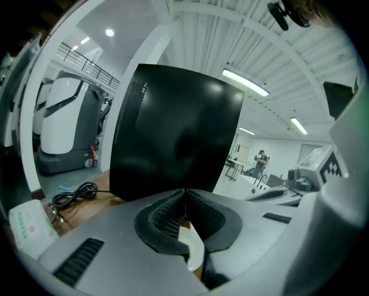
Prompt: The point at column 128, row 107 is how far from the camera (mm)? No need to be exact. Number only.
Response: 392

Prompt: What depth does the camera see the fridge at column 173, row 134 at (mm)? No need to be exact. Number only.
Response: 398

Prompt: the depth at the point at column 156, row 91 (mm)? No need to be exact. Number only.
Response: 372

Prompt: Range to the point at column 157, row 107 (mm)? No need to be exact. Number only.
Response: 383

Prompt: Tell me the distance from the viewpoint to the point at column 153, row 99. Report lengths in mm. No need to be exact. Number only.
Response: 378

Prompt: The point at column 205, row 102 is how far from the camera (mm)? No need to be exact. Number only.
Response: 367

